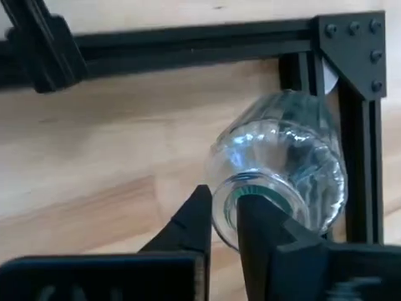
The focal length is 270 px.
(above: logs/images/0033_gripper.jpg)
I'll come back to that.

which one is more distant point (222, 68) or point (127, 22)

point (222, 68)

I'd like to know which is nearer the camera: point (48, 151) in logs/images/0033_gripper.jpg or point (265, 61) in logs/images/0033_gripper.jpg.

point (48, 151) in logs/images/0033_gripper.jpg

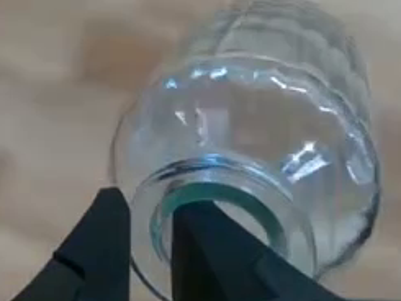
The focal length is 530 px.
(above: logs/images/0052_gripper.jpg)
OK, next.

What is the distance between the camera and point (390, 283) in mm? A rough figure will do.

308 millimeters

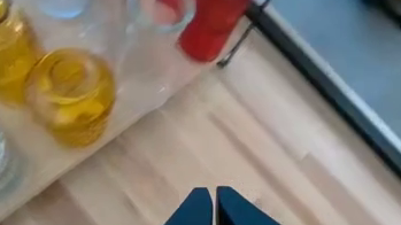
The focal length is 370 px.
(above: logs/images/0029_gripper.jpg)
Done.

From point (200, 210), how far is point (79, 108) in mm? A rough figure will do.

220 millimeters

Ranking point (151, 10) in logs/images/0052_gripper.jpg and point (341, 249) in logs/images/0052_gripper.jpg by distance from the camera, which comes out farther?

point (151, 10) in logs/images/0052_gripper.jpg

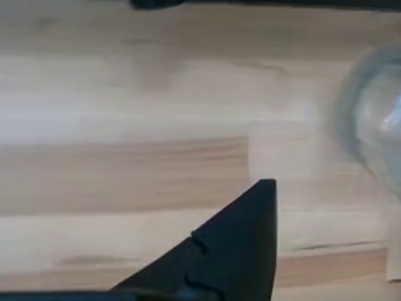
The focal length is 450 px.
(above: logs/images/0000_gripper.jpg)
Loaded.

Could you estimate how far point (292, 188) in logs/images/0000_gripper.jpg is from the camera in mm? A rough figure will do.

221 millimeters

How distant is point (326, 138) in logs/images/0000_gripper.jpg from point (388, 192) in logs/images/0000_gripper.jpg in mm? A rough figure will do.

45 millimeters

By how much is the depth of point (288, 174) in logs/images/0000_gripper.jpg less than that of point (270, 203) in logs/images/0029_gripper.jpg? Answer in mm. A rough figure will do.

216 millimeters

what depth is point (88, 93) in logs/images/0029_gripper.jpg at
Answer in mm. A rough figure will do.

282 millimeters

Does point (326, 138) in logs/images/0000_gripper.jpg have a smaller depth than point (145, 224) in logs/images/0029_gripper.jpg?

yes

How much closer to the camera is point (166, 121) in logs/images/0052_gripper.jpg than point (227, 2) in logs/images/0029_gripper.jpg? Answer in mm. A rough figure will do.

237 millimeters

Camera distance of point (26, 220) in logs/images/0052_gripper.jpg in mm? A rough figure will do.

270 millimeters

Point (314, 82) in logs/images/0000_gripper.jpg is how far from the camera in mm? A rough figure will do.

209 millimeters

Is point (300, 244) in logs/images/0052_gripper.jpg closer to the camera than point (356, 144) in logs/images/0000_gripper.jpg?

yes

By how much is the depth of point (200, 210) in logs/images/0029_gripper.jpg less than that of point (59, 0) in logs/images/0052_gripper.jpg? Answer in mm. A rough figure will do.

169 millimeters

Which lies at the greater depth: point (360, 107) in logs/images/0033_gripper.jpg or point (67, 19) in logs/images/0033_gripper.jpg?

point (360, 107) in logs/images/0033_gripper.jpg

